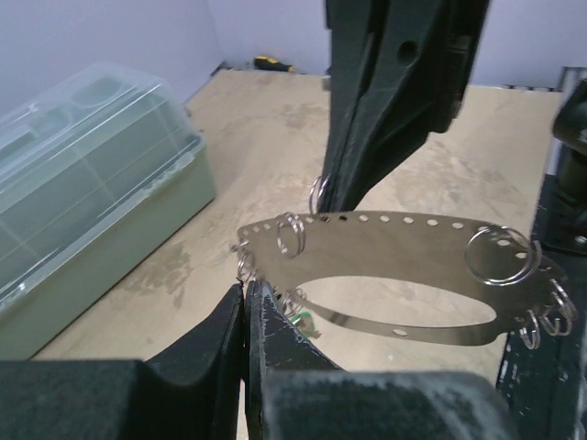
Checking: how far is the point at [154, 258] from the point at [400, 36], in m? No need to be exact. It's about 0.51 meters.
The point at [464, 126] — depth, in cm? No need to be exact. The point at [464, 126] sits about 64 centimeters away.
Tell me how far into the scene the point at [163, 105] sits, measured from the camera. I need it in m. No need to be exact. It's about 0.50 meters away.
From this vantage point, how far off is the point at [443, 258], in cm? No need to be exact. The point at [443, 258] sits about 17 centimeters away.
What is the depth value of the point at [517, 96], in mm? Estimated at 667 millimeters.
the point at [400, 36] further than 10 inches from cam No.
